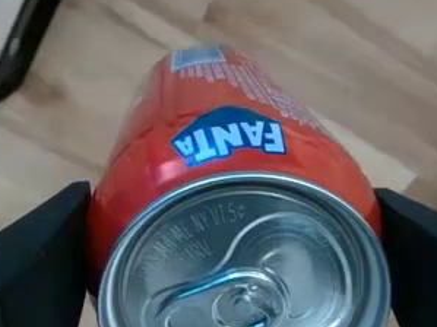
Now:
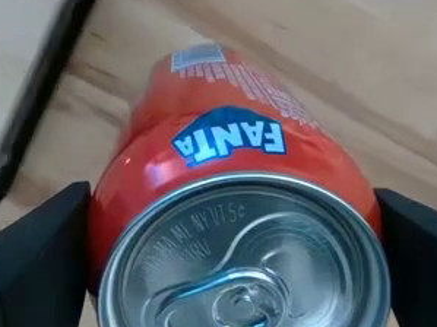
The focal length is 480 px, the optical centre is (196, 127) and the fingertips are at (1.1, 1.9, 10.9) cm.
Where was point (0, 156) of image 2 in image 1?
[10, 40]
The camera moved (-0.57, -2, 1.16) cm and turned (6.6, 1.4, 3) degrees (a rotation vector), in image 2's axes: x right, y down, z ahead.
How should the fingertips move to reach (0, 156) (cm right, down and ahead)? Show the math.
Same point in image 1: (10, 40)
Lens distortion: small
Corrected for the turn = (10, 40) rotated by (-6.6, -1.4, -3) degrees = (-4, 106)
Shift in y = 106 - 156 = -50 px
Pixels from centre = 106 - 127 = -21 px
Depth = (focal length * move down - pixels from centre * move ahead) / shift = (480 * (-2) - (-21) * 1.16) / (-50) = (-960 - (-24.36)) / (-50) = -935.64 / (-50) = 18.7 cm
Right of the camera = (x - centre x) * depth / focal length = (0 - 196) * 18.7 / 480 = -7.6 cm
Down from the camera = (y - centre y) * depth / focal length = (156 - 127) * 18.7 / 480 = 1.1 cm
From the fingertips = (right, down, depth) - fingertips = (-7.6, 1.1, 18.7) - (1.1, 1.9, 10.9) = (-8.7, -0.8, 7.8) cm
Is that point where the fingertips would close? no
